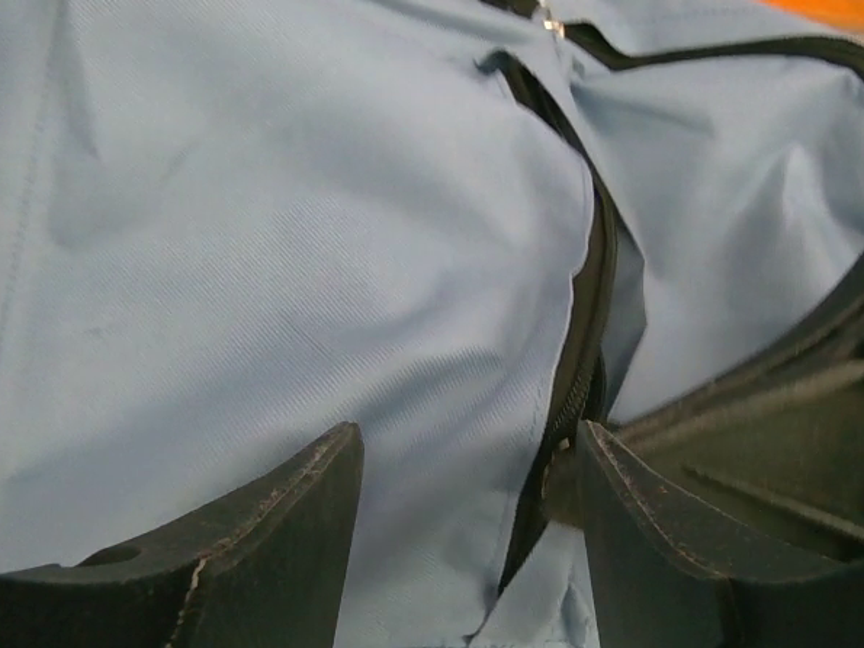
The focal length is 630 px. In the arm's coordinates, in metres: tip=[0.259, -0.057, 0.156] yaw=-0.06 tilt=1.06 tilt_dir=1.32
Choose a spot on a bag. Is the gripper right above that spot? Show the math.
Bag: at (439, 224)
Where the gripper would land: (424, 440)
Error right in the picture ≈ 0.002 m
Error up in the picture ≈ 0.067 m
Picture right, in the arm's axes = (cos(yaw), sin(yaw)) = (cos(-0.06), sin(-0.06)) = (0.998, -0.060)
Picture up, in the arm's axes = (-sin(yaw), cos(yaw)) = (0.060, 0.998)
Move = error right · picture right + error up · picture up = 0.002 · (0.998, -0.060) + 0.067 · (0.060, 0.998) = (0.006, 0.067) m
Goal = tip + move = (0.259, -0.057) + (0.006, 0.067) = (0.265, 0.010) m
Distance to move = √(0.006² + 0.067²) = 0.067 m
Lined up (within 0.02 m)? 0.067 ≥ 0.02, so no
